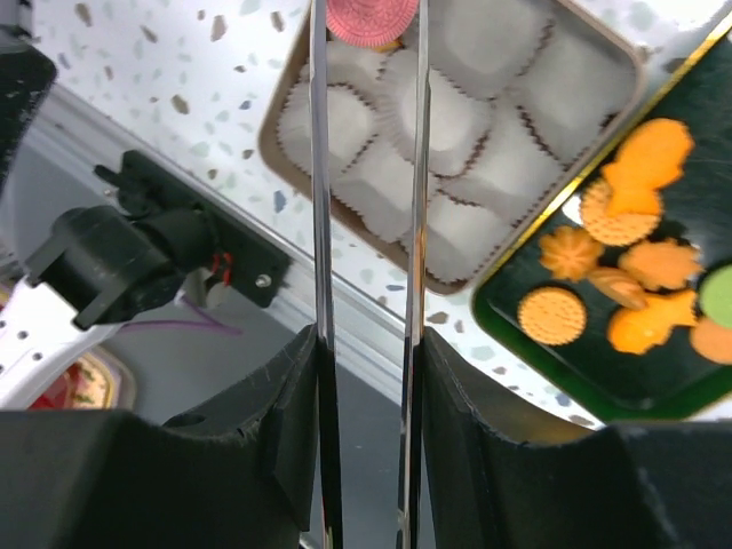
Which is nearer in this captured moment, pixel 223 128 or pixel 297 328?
pixel 223 128

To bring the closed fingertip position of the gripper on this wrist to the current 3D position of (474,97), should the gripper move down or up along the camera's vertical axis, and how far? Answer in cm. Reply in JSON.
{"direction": "up", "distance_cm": 13.5}

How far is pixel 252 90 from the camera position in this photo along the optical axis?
366 millimetres

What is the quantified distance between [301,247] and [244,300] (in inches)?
4.04

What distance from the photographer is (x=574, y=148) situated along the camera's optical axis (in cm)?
27.0

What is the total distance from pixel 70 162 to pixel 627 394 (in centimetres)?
59.2

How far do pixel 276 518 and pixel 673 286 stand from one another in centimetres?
30.9

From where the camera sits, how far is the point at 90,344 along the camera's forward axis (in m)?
0.343

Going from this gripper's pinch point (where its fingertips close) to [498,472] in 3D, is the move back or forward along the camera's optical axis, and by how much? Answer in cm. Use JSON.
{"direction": "back", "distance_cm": 9.2}

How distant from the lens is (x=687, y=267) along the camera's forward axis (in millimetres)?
281

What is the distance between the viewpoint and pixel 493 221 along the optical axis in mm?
319

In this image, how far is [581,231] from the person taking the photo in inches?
12.20

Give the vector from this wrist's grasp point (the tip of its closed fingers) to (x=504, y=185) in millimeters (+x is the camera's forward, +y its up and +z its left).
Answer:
(149, 81, -88)

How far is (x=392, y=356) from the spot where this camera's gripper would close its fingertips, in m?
0.289

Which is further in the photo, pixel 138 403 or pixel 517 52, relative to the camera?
pixel 138 403

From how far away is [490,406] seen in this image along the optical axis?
81 mm

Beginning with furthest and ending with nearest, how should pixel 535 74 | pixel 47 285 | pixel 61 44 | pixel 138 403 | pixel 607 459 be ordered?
pixel 138 403
pixel 61 44
pixel 47 285
pixel 535 74
pixel 607 459

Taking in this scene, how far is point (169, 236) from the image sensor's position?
385mm

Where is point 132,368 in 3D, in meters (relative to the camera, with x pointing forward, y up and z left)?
(0.615, -0.120, 0.335)

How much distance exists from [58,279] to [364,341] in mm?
254

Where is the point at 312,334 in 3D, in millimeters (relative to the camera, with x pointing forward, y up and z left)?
(132, -15, 18)

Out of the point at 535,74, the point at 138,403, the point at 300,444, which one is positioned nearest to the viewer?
the point at 300,444

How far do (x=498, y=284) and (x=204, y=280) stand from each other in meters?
0.302

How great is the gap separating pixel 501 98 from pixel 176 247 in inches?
11.29

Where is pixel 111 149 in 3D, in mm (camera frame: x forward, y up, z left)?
(452, 134, 268)

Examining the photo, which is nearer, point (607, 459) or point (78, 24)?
point (607, 459)

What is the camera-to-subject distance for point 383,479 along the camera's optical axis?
1.687 ft
